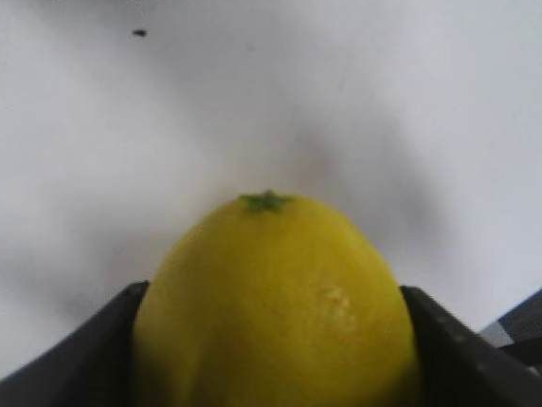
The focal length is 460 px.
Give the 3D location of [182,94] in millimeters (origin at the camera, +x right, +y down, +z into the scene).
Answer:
(-24, -30, 127)

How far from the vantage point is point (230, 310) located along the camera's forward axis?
8.6 cm

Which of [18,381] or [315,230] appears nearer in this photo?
[18,381]

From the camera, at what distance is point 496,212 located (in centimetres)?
17.1

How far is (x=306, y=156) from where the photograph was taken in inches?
5.64

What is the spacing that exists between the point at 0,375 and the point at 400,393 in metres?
0.13

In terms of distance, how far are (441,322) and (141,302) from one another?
6.4 cm

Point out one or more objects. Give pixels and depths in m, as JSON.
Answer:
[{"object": "lemon", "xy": [273, 314], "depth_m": 0.085}]

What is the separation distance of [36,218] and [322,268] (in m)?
0.09

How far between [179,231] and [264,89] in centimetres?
5.0

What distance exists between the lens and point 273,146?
13.9 centimetres

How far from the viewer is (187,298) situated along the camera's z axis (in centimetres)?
9.1

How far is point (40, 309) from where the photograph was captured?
14.2 centimetres

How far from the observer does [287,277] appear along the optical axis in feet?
0.29

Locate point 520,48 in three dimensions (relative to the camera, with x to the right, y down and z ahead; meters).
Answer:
(0.078, -0.048, 0.146)

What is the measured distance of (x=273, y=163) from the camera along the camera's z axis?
0.465ft

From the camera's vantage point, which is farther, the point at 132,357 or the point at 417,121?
the point at 417,121

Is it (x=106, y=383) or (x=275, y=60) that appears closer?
(x=106, y=383)
